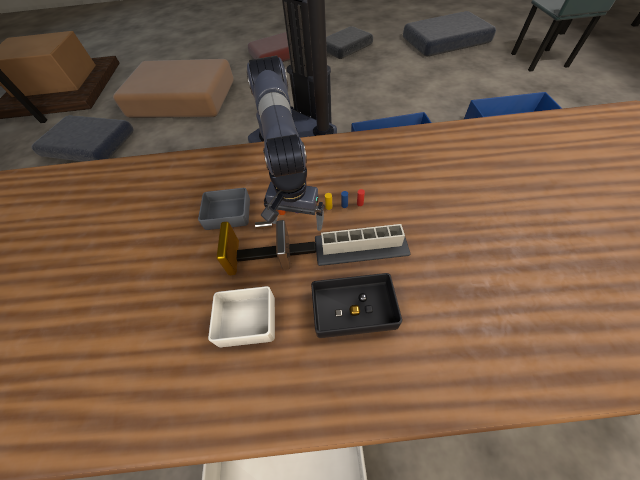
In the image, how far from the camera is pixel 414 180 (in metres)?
0.951

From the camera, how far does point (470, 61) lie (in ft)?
9.910

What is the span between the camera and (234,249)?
2.603 feet

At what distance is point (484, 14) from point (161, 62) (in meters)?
3.950

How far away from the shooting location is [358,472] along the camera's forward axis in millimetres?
1188

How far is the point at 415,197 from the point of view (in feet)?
2.986

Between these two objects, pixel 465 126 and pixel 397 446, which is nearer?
pixel 465 126

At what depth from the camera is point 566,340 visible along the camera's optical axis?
0.648 m

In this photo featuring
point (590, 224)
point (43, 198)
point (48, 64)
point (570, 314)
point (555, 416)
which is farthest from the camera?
point (48, 64)

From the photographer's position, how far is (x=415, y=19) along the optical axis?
3694mm

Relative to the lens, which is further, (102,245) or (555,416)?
(102,245)

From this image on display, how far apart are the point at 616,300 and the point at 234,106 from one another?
301.1cm

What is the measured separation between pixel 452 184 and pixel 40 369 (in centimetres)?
123.1

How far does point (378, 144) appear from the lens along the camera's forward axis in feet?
3.492

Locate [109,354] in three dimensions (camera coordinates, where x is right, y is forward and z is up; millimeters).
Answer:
(-511, 691, -278)

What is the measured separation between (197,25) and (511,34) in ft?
13.329

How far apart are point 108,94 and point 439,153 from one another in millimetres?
3645

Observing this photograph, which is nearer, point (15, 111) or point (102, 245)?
point (102, 245)

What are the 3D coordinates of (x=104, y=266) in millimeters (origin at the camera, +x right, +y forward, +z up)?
(-631, 834, -78)

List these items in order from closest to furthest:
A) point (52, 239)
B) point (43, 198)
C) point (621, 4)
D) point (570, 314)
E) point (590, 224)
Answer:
point (570, 314) < point (590, 224) < point (52, 239) < point (43, 198) < point (621, 4)

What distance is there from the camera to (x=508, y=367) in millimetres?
624

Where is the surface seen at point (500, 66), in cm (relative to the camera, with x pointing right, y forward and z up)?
(185.5, 292.9, 178.3)

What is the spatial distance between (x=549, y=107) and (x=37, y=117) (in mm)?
4653
